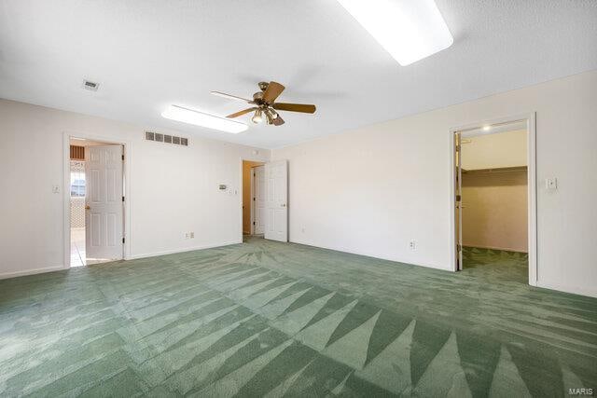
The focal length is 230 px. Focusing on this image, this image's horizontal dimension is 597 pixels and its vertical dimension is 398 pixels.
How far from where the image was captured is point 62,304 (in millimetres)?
2506

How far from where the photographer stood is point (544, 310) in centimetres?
229

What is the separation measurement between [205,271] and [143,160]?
2590 millimetres

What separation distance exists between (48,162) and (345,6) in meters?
4.72

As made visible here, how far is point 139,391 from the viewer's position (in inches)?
53.6

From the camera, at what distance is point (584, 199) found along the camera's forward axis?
2.65m

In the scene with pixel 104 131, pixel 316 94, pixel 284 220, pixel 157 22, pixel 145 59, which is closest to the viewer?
pixel 157 22

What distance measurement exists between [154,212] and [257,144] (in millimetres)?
2866

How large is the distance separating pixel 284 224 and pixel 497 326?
4705 mm

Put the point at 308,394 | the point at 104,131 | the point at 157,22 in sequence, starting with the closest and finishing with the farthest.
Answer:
the point at 308,394, the point at 157,22, the point at 104,131

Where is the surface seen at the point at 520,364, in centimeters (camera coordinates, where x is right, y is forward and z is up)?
(149, 157, -111)

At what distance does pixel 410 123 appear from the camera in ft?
13.1

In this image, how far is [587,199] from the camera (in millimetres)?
2637

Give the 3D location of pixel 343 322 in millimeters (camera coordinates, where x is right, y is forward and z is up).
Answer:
(404, 2090, -1107)

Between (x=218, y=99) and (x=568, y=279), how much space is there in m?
4.88

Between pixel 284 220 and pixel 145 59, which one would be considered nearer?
pixel 145 59

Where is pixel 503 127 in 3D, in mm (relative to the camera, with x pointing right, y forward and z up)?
(2985, 3414, 1047)

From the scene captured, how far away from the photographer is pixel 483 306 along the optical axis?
242 cm

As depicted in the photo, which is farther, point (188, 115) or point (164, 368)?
point (188, 115)

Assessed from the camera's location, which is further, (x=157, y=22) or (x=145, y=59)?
(x=145, y=59)

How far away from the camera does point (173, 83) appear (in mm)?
2859

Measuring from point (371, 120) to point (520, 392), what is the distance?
389 cm

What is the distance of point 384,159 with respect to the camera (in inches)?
170
